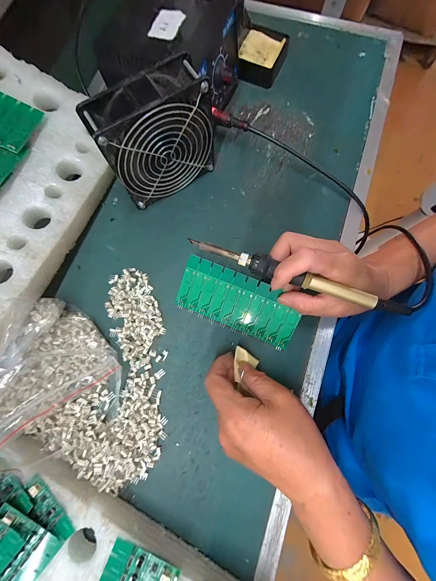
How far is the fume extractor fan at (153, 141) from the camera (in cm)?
27.0
